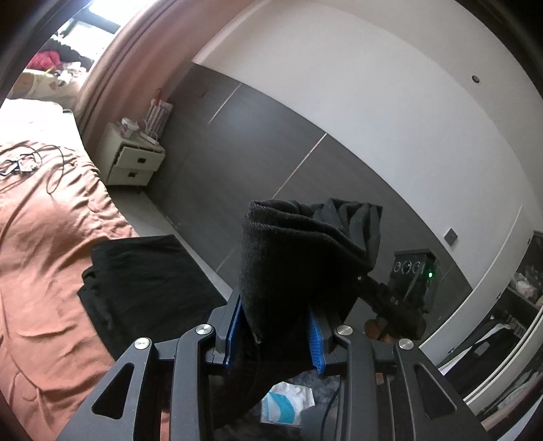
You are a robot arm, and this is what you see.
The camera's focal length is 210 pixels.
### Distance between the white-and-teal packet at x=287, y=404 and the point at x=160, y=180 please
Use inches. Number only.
65.4

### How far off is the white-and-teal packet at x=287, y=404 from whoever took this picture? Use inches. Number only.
30.4

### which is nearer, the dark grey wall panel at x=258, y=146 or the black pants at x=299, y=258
black pants

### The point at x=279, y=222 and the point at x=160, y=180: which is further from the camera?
point at x=160, y=180

